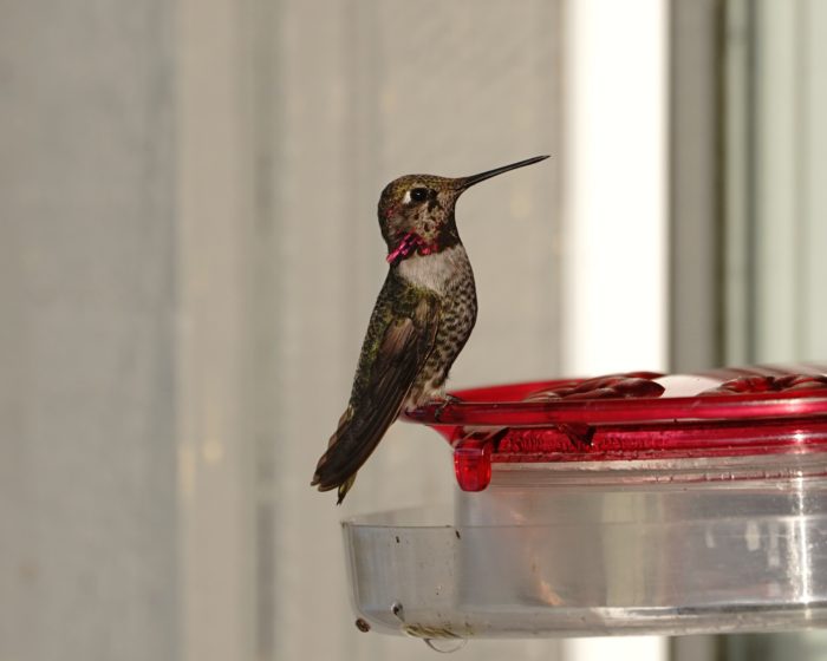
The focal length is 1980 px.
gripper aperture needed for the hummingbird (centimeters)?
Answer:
2.0 cm
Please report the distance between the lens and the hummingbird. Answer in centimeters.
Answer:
40.4 cm
